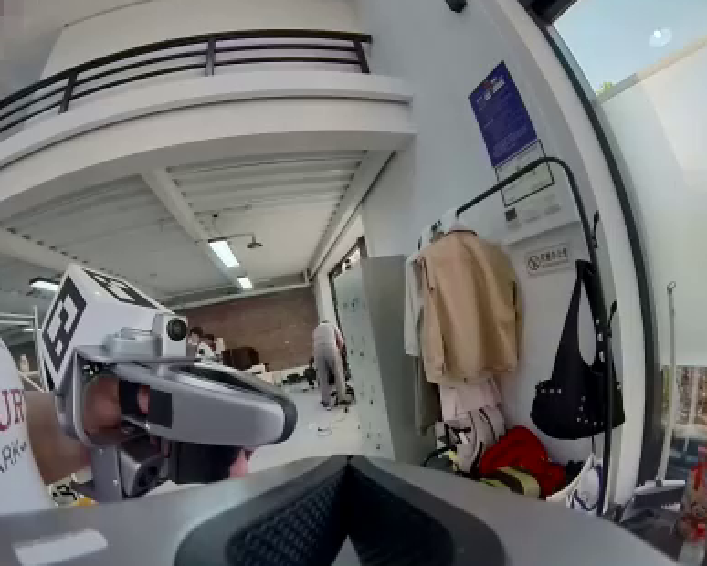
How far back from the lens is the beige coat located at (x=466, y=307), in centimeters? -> The camera is 127.4 cm from the beige coat located at (x=466, y=307).
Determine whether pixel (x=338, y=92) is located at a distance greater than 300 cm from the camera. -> No
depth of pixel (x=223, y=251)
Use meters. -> 3.458 m or so.
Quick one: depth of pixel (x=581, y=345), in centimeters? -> Looks like 97.4 cm.
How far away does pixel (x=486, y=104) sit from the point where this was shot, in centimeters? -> Estimated at 127.2 cm.
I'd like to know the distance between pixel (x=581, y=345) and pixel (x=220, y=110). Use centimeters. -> Somewhere around 245.4 cm.
